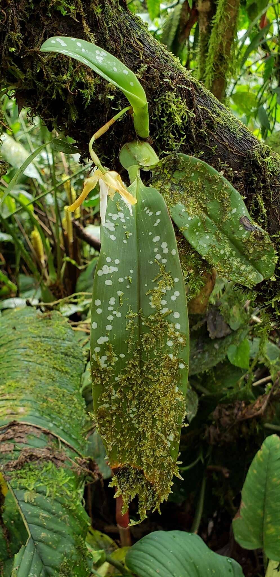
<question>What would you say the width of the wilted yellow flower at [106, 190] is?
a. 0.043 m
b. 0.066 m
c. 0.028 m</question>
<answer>a</answer>
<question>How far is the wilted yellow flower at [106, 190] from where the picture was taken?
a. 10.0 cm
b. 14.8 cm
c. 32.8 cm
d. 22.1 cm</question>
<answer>c</answer>
